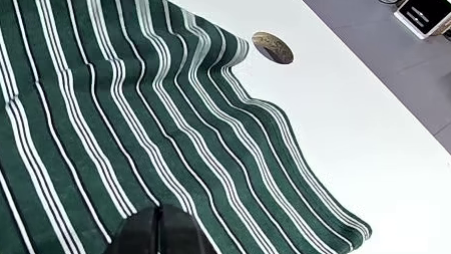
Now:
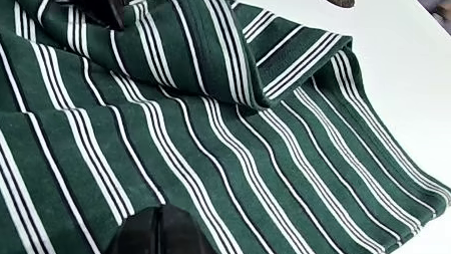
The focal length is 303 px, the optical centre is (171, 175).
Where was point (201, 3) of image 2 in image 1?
moved
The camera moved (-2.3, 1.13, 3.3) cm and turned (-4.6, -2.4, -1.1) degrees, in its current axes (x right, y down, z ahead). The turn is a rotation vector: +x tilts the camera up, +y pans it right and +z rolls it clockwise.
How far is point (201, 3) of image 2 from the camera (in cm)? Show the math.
Same point in image 1: it moved, so can't triangulate
Depth ≈ 16.5 cm
